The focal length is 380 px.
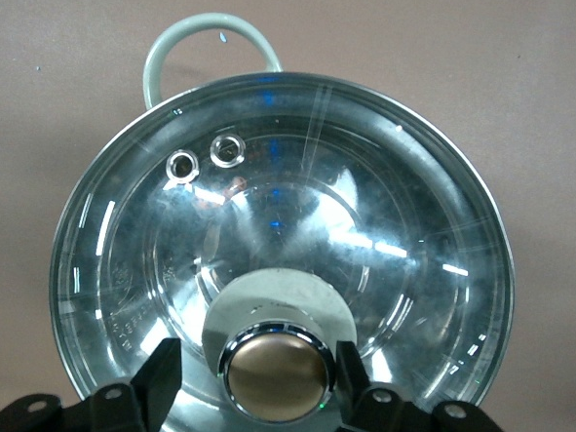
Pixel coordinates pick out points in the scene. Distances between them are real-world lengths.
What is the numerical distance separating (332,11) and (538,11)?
158 mm

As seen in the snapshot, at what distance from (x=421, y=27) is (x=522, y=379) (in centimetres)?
32.6

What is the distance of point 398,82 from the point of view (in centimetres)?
30.4

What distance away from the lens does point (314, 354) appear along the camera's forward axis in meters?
0.140

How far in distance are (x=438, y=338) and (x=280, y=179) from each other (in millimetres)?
120

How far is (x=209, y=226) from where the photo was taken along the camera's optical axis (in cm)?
21.9

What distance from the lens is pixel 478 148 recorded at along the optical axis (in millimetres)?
313

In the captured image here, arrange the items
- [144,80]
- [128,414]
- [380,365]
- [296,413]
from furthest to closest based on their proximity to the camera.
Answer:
[380,365] > [144,80] > [296,413] > [128,414]

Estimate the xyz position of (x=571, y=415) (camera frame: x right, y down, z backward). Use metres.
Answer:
(0.270, 0.190, -0.357)

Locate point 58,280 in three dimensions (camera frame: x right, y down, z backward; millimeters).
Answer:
(-117, 33, -189)

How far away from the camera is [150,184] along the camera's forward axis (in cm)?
19.8

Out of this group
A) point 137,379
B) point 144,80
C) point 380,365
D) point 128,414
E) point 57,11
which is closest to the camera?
point 128,414

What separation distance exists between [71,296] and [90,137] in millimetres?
166

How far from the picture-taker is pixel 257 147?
197 mm

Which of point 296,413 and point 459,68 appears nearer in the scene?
point 296,413

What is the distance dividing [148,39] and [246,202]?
0.584 ft

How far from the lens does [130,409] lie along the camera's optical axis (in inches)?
4.00

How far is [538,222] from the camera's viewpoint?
325mm

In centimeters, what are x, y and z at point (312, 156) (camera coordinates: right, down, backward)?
(1.3, -3.1, -19.9)

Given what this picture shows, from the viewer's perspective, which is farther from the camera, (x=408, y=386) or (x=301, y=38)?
(x=301, y=38)

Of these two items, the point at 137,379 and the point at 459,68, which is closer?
the point at 137,379

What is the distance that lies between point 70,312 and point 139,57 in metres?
0.206

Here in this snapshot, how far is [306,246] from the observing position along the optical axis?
216mm
